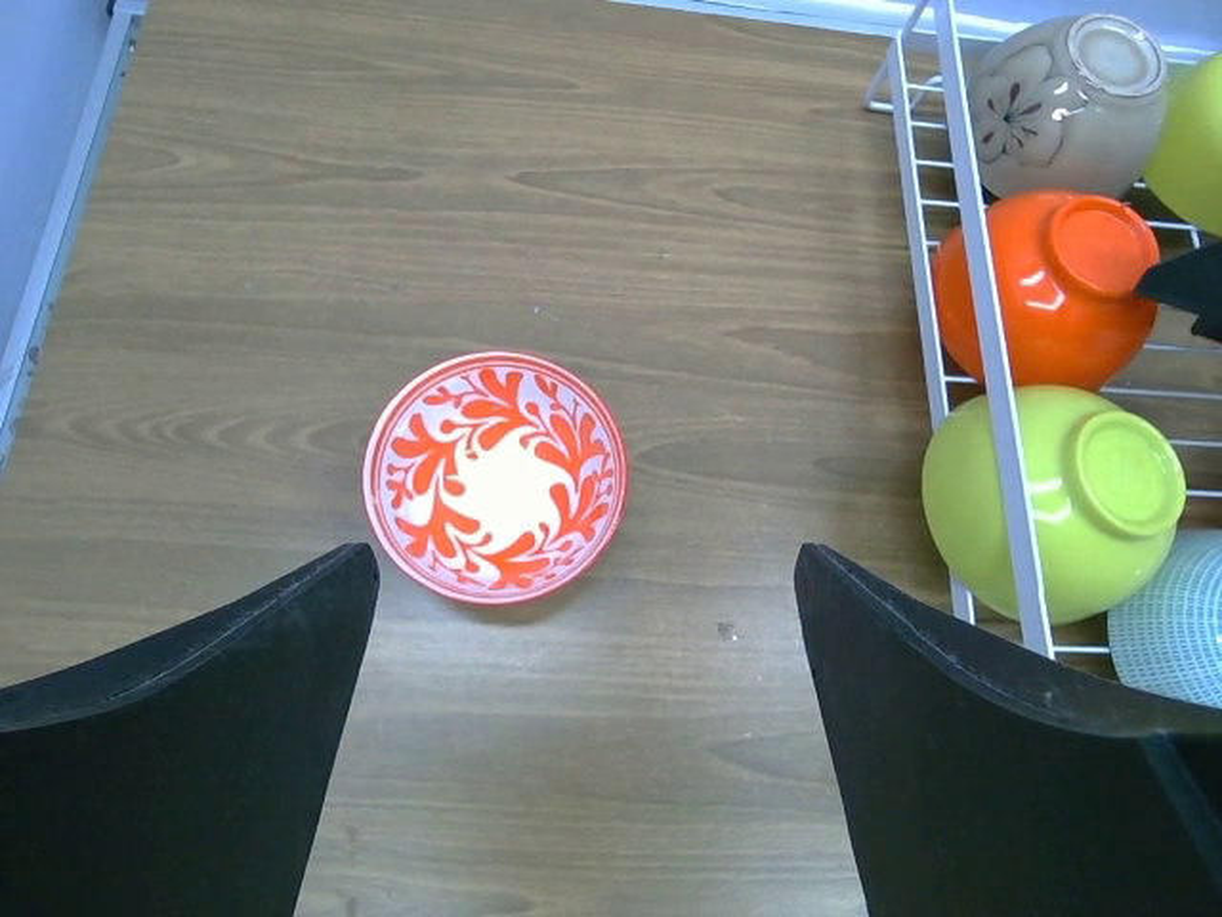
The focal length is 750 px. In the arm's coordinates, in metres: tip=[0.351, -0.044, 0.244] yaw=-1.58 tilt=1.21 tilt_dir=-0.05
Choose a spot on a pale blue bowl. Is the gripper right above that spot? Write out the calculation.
Pale blue bowl: pixel (1165, 631)
Where the gripper would land: (556, 659)
Offset right in the image ~ 0.261 m
Offset up in the image ~ 0.006 m
Image right, in the arm's axes = (cos(yaw), sin(yaw)) = (cos(-1.58), sin(-1.58)) = (-0.009, -1.000)
Image up, in the arm's axes = (-sin(yaw), cos(yaw)) = (1.000, -0.009)
Move = offset right * image right + offset up * image up = 0.261 * (-0.009, -1.000) + 0.006 * (1.000, -0.009) = (0.004, -0.261) m
New position = tip + move = (0.351, -0.044) + (0.004, -0.261) = (0.355, -0.305) m
Distance to move = sqrt(0.004**2 + (-0.261)**2) = 0.261 m
Lined up (within 0.02 m)? 0.261 >= 0.02, so no
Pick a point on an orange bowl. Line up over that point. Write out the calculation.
Orange bowl: pixel (1072, 253)
Where the gripper would land: (556, 659)
Offset right in the image ~ 0.224 m
Offset up in the image ~ 0.169 m
Image right, in the arm's axes = (cos(yaw), sin(yaw)) = (cos(-1.58), sin(-1.58)) = (-0.009, -1.000)
Image up, in the arm's axes = (-sin(yaw), cos(yaw)) = (1.000, -0.009)
Move = offset right * image right + offset up * image up = 0.224 * (-0.009, -1.000) + 0.169 * (1.000, -0.009) = (0.167, -0.226) m
New position = tip + move = (0.351, -0.044) + (0.167, -0.226) = (0.518, -0.270) m
Distance to move = sqrt(0.167**2 + (-0.226)**2) = 0.281 m
Lined up before the move (within 0.02 m)? 0.281 >= 0.02, so no
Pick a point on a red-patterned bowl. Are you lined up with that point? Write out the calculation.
Red-patterned bowl: pixel (493, 457)
Where the gripper would land: (556, 659)
Offset right in the image ~ -0.034 m
Offset up in the image ~ 0.096 m
Image right, in the arm's axes = (cos(yaw), sin(yaw)) = (cos(-1.58), sin(-1.58)) = (-0.009, -1.000)
Image up, in the arm's axes = (-sin(yaw), cos(yaw)) = (1.000, -0.009)
Move = offset right * image right + offset up * image up = -0.034 * (-0.009, -1.000) + 0.096 * (1.000, -0.009) = (0.096, 0.033) m
New position = tip + move = (0.351, -0.044) + (0.096, 0.033) = (0.447, -0.011) m
Distance to move = sqrt(0.096**2 + 0.033**2) = 0.102 m
Lined up (within 0.02 m)? 0.102 >= 0.02, so no
